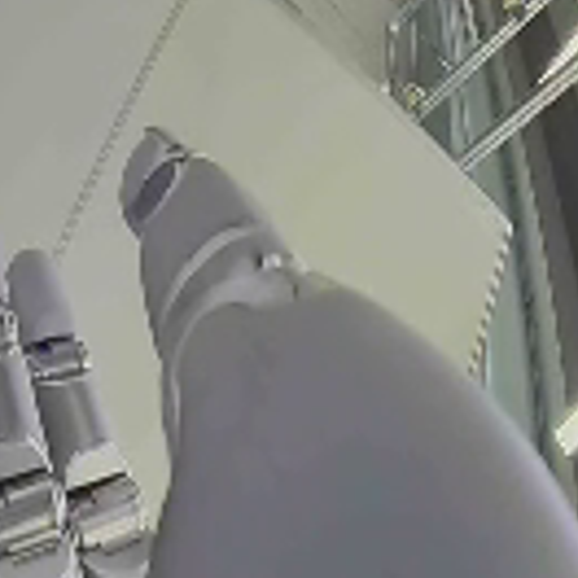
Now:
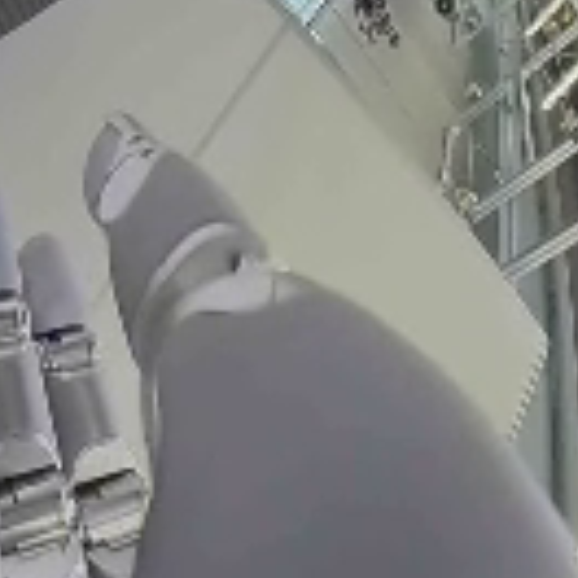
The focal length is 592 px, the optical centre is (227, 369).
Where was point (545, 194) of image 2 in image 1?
[493, 76]
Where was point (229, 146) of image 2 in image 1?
[162, 90]
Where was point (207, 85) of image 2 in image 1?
[132, 27]
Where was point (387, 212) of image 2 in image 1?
[332, 122]
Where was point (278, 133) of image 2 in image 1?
[210, 63]
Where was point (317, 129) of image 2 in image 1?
[250, 51]
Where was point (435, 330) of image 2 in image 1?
[395, 233]
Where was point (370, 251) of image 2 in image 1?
[319, 166]
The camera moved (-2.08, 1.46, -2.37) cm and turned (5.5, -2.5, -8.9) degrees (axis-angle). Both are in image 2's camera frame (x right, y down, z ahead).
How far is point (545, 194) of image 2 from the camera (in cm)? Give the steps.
In image 1: (493, 76)
Lens distortion: too large to triangulate
Depth ≈ 268.8 cm
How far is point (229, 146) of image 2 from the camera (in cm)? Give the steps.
In image 1: (162, 90)
Lens distortion: too large to triangulate
Depth ≈ 109.7 cm
